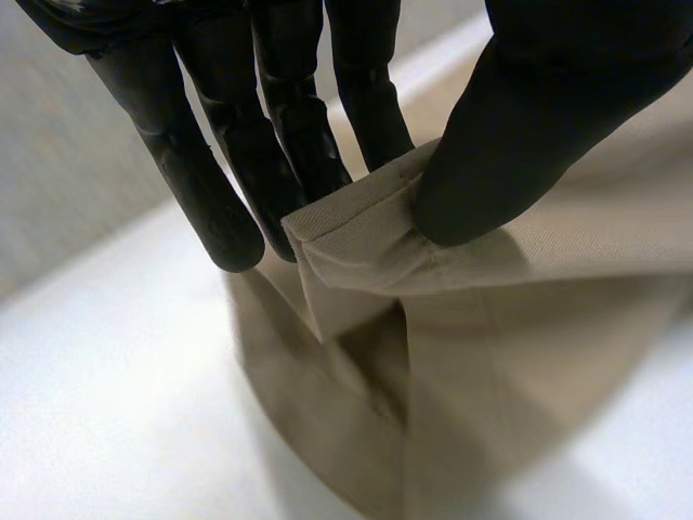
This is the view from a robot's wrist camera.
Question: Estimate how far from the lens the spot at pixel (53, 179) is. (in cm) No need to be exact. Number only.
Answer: 59

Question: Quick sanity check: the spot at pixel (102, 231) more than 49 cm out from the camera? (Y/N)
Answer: Y

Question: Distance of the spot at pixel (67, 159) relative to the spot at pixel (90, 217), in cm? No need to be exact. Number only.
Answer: 8

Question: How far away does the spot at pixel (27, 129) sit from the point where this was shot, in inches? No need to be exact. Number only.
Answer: 22

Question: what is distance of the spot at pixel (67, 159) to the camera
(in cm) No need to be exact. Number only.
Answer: 59

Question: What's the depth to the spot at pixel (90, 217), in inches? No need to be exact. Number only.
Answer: 25

